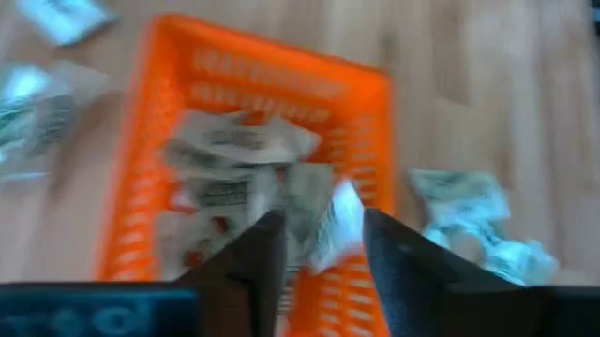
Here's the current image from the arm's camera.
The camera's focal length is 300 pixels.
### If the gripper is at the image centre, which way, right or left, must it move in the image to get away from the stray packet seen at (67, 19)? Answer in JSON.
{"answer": "right"}

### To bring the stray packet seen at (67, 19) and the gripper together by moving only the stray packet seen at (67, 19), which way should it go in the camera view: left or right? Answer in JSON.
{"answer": "right"}

